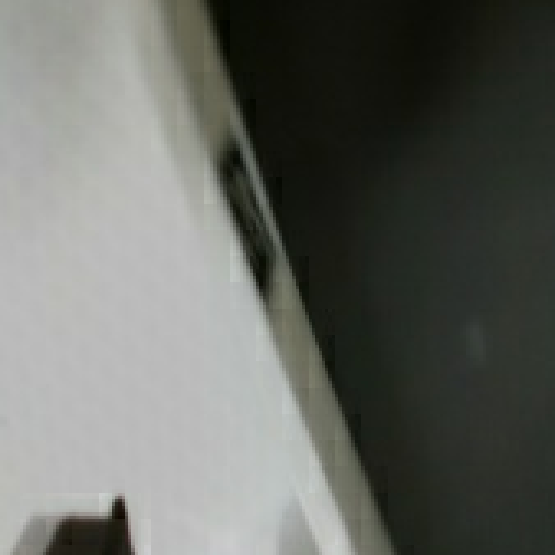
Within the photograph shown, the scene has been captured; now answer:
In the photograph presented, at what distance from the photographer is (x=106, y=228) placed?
0.430 ft

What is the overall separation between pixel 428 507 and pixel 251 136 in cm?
7.7

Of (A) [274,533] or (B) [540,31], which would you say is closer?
(B) [540,31]

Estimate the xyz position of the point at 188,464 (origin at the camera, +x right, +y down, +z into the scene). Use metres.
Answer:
(-0.024, 0.029, 0.144)

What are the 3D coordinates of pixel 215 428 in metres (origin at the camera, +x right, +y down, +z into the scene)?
(-0.017, 0.023, 0.141)

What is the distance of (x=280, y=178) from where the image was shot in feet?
0.42

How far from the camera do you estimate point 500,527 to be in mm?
146

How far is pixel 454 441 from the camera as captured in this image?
141 mm

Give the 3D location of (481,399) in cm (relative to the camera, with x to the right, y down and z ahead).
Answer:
(5.5, 1.9, 13.7)

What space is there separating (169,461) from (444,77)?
0.09 metres

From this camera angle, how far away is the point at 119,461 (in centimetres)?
14.5

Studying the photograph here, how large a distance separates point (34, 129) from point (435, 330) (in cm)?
10.2

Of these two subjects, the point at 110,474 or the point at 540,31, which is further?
the point at 110,474

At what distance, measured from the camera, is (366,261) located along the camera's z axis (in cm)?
13.1

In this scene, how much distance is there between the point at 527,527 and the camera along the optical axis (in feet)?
0.48

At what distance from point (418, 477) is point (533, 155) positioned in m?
0.06

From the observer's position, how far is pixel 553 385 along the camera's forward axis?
0.14m

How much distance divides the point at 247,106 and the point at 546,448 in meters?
0.10

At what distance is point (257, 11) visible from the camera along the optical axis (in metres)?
0.12

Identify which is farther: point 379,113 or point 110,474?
point 110,474

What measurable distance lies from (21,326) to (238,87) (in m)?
0.07
